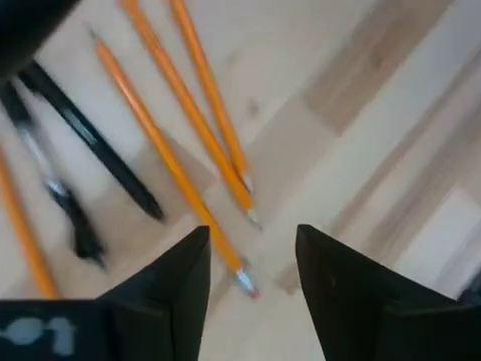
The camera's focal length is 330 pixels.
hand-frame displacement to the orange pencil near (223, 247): left by 1.3 centimetres, down by 4.9 centimetres, forward by 7.7 centimetres
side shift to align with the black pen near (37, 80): left by 11.7 centimetres
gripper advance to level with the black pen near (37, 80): 9.2 centimetres
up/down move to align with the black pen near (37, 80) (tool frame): up by 4.8 centimetres
